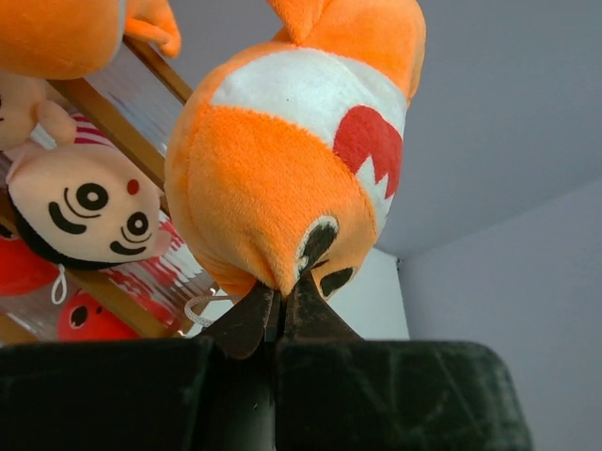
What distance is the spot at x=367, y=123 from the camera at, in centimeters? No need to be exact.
~12 centimeters.
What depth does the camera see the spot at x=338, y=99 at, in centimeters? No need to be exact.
~12 centimeters.
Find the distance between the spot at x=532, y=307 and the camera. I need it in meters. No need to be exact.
~0.80 meters.
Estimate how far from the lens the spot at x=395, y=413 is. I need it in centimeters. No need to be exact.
~3 centimeters.
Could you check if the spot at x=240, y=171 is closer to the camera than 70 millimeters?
No.
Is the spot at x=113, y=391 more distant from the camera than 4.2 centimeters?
No.
